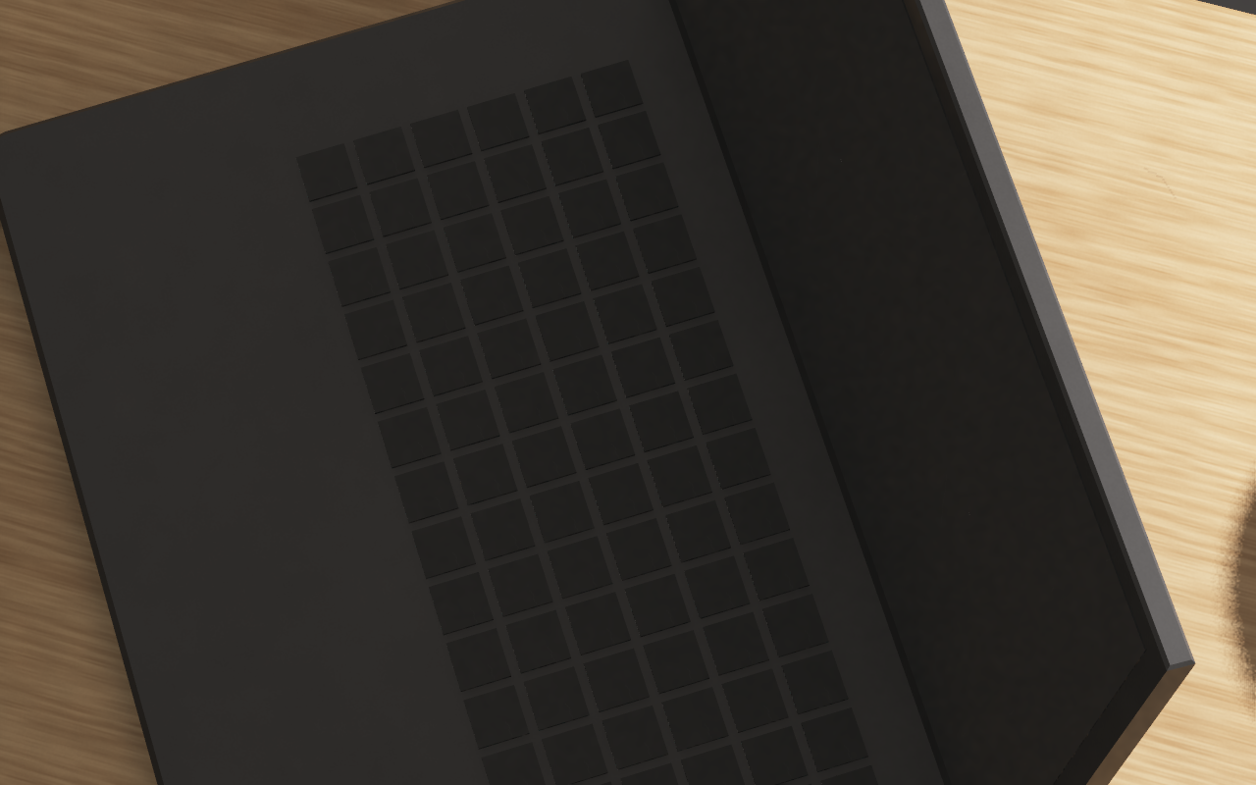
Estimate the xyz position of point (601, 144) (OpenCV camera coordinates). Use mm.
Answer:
(-8, -79, 1351)

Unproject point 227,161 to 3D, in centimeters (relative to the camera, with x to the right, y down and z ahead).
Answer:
(-12.8, -7.4, 135.3)

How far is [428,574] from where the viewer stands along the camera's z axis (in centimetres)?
129.8

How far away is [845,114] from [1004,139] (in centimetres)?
15.5

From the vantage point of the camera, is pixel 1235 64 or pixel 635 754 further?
pixel 1235 64

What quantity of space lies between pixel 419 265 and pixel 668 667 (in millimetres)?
155

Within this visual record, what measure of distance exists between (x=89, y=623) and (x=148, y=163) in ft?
0.497

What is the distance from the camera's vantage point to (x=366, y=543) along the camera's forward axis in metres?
1.304

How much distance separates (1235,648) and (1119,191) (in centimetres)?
15.6

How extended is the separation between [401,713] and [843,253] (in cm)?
19.4

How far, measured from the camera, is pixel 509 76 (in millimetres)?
1361

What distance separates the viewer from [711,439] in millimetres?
1313

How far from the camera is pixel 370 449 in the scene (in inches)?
51.78

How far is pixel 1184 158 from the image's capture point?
4.447 feet

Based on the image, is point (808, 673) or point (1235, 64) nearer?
point (808, 673)

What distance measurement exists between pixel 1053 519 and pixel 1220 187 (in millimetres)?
261

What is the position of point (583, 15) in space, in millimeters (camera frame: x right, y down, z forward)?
(-14, -122, 1368)

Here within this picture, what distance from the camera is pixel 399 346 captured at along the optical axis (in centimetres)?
132.7

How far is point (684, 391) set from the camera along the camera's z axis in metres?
1.319

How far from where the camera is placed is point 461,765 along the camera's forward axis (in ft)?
4.189
